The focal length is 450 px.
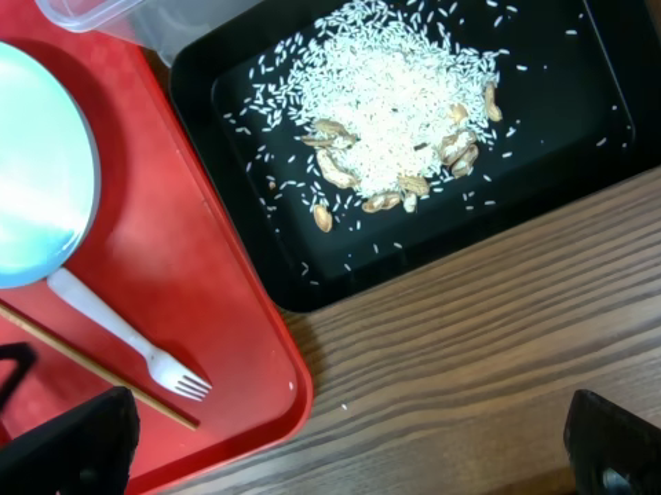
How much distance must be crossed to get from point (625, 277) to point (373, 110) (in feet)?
0.66

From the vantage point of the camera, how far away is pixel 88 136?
324 mm

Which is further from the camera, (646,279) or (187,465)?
(187,465)

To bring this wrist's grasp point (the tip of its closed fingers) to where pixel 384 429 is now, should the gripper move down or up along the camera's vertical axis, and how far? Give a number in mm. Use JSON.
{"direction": "down", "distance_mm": 104}

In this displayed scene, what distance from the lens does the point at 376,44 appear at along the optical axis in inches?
11.47

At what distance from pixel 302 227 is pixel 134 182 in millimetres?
133

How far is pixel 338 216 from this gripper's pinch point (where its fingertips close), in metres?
0.23

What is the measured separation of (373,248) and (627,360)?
0.19 meters

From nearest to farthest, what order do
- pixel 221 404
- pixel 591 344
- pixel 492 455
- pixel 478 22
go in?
1. pixel 478 22
2. pixel 591 344
3. pixel 492 455
4. pixel 221 404

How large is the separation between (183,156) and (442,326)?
8.84 inches

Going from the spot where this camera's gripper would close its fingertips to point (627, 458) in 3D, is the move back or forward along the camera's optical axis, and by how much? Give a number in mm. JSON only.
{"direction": "back", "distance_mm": 23}

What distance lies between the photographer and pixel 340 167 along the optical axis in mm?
307

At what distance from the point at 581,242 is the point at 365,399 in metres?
0.19

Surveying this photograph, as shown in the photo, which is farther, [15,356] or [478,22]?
[15,356]

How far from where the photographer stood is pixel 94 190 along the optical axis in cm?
33.2

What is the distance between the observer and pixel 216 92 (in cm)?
31.8

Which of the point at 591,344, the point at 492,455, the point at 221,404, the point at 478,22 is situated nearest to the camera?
the point at 478,22

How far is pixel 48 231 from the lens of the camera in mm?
361

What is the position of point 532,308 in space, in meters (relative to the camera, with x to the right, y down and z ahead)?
(0.140, 0.043, 0.303)

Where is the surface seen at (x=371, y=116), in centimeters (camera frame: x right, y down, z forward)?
(2.8, -8.8, 29.8)

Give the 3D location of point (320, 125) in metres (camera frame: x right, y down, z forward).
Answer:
(-0.007, -0.083, 0.306)

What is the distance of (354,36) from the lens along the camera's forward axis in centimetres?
29.4

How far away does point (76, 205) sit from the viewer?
0.35 m

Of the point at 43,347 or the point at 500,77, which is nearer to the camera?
the point at 500,77

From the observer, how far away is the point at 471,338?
31.5 centimetres

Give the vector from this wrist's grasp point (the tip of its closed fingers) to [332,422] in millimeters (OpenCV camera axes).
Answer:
(-2, 101, 250)

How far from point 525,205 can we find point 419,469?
0.21m
